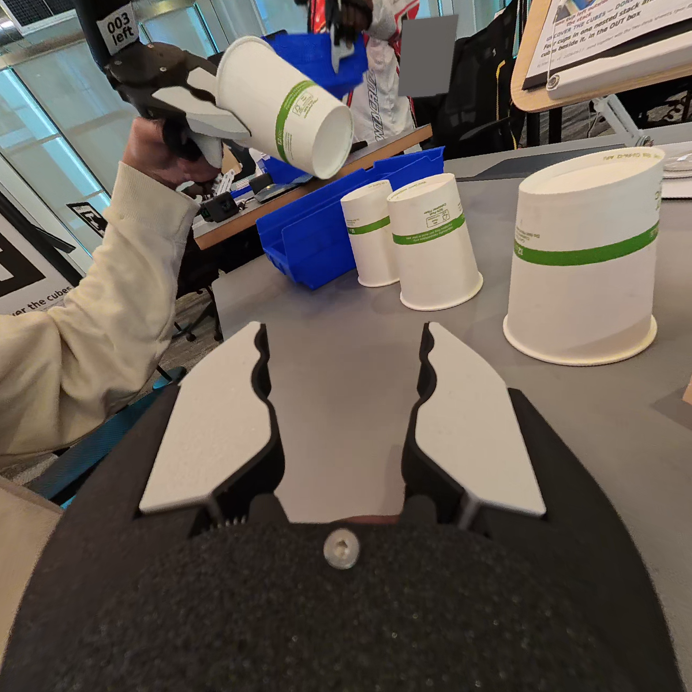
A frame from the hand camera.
1. Is the distance from the camera to the point at <102, 80> smaller than the distance from the camera to the point at <615, 325>? Write 1 for yes and 0 for no.
0
2. Which is farther out, the point at <605, 223> or the point at <143, 284>?
The point at <143, 284>
3. What's the z-distance of the point at <38, 204> from the camera?
150.1 inches
4. Give me the range from the camera to the point at <552, 220>.
6.4 inches
5. Depth to the point at <42, 353>, please.
13.4 inches
